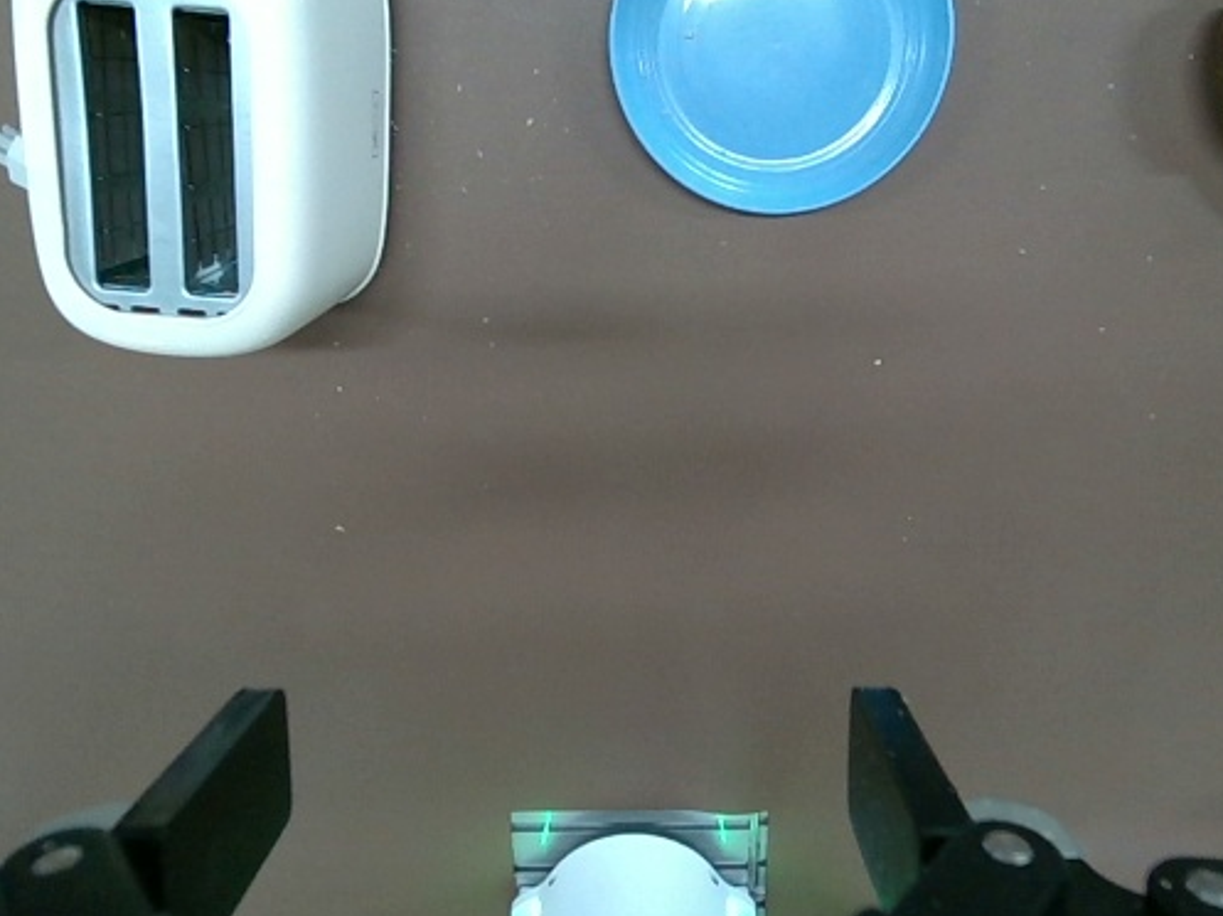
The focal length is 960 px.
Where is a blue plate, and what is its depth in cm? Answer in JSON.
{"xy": [781, 28], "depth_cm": 56.2}
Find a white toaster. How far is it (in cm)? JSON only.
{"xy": [200, 16], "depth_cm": 43.6}
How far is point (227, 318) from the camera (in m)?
0.446
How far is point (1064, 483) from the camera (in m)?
0.650
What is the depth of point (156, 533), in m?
0.656
